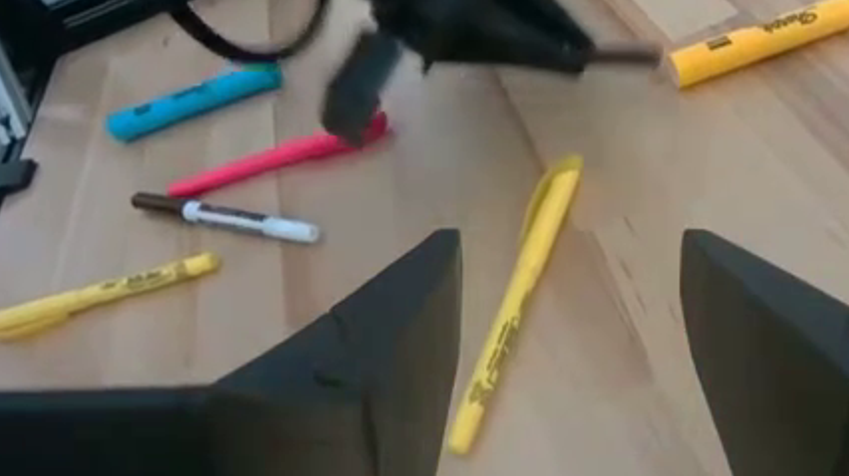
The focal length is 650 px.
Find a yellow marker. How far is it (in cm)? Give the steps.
Position in the image: (553, 194)
Edge pixels: (451, 449), (568, 157)
Size in the image = sqrt((568 - 451)^2 + (449 - 157)^2) = 315 px
Physical size: about 13.5 cm
Distance from the camera = focal length * physical size / size in the image = 650 * 13.5 / 315 = 27.9 cm
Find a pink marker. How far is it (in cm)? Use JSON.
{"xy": [313, 146], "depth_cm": 36.1}
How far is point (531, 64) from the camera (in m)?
0.321
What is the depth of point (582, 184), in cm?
30.2
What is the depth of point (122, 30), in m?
0.553
